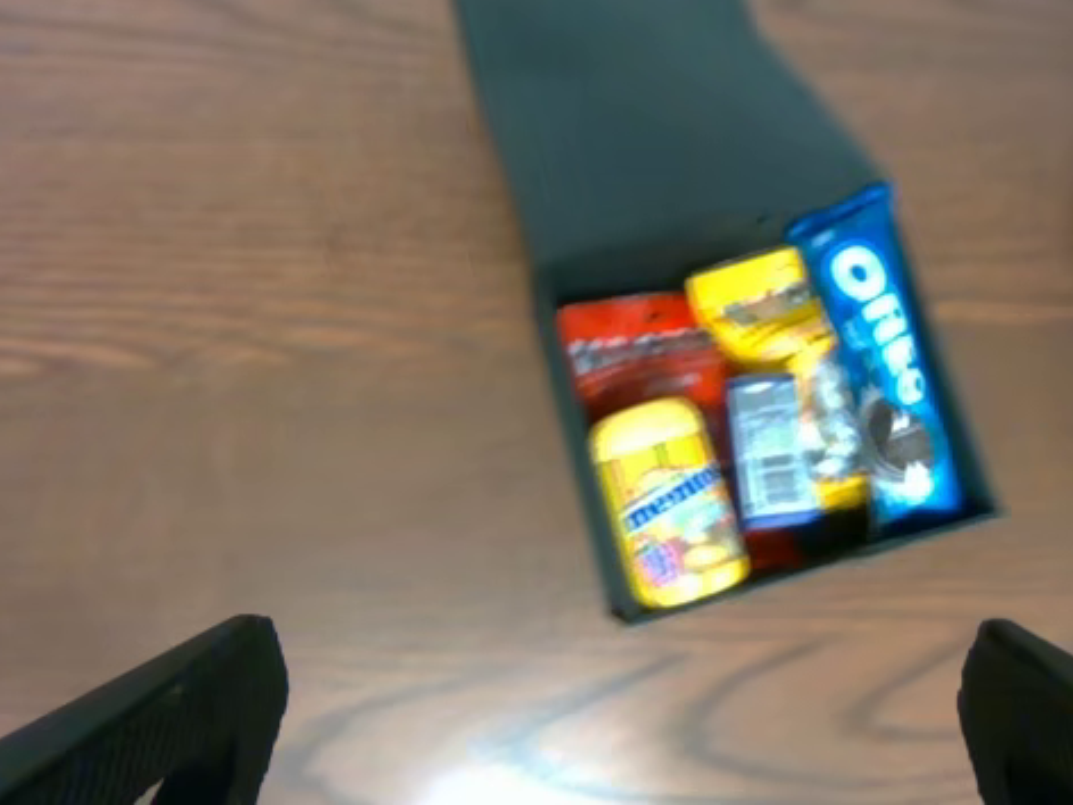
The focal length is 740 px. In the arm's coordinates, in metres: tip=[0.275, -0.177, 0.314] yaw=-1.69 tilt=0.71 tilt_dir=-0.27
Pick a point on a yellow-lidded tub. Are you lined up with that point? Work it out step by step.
Yellow-lidded tub: at (669, 508)
Going straight down, the gripper lands at: (535, 599)
Gap right in the picture ≈ 0.056 m
Gap up in the picture ≈ 0.043 m
Picture right, in the arm's axes = (cos(yaw), sin(yaw)) = (cos(-1.69), sin(-1.69)) = (-0.119, -0.993)
Picture up, in the arm's axes = (-sin(yaw), cos(yaw)) = (0.993, -0.119)
Move = gap right × picture right + gap up × picture up = 0.056 × (-0.119, -0.993) + 0.043 × (0.993, -0.119) = (0.036, -0.061) m
Goal = tip + move = (0.275, -0.177) + (0.036, -0.061) = (0.311, -0.238) m
Length of the move = √(0.036² + (-0.061)²) = 0.071 m
Lined up (within 0.02 m)? 0.071 ≥ 0.02, so no
